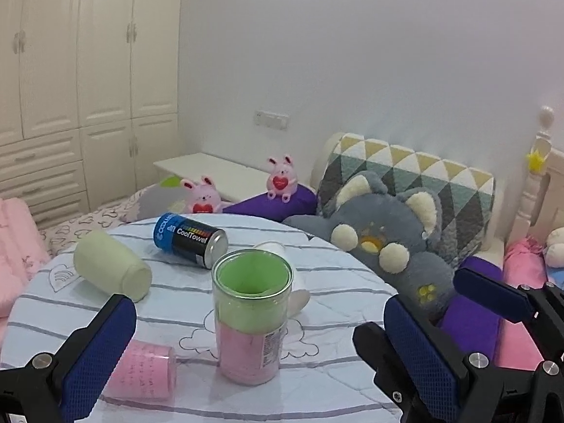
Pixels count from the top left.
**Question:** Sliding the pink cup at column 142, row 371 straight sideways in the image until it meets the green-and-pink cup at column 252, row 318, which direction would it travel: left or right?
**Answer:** Right.

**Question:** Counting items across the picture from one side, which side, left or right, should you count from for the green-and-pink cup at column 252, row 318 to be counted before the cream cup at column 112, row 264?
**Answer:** Right.

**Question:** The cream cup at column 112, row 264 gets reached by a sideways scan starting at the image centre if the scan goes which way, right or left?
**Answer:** Left.

